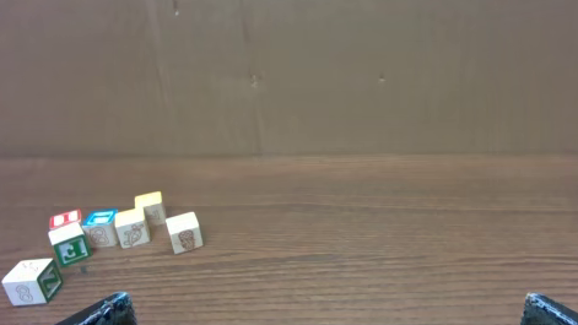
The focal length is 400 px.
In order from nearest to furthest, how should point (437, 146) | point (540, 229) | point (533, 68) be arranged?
point (540, 229) → point (533, 68) → point (437, 146)

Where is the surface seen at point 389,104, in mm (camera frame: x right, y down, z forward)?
(152, -87, 588)

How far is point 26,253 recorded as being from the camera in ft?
1.53

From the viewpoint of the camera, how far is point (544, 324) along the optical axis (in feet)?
0.26

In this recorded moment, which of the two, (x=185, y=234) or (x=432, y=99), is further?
(x=432, y=99)

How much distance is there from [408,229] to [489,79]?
0.27 m

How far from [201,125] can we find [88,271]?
301 mm

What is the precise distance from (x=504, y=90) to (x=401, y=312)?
384mm

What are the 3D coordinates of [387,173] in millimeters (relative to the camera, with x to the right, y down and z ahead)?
(141, 16, 559)

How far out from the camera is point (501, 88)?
0.55 meters

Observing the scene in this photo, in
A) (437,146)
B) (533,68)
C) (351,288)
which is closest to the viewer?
(351,288)

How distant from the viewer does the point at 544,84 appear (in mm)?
531

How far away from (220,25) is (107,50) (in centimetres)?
19.0

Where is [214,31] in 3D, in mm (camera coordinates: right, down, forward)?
(-107, -191, 595)

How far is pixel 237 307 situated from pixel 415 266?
6.72 inches

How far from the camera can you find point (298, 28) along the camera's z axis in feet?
1.86

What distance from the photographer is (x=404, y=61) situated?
0.56 meters

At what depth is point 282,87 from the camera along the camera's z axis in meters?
0.61

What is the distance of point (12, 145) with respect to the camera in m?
0.76

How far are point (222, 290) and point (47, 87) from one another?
52.0 cm

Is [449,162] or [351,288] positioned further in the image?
[449,162]

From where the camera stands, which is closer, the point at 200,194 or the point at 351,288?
the point at 351,288

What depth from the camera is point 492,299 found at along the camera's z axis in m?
0.33
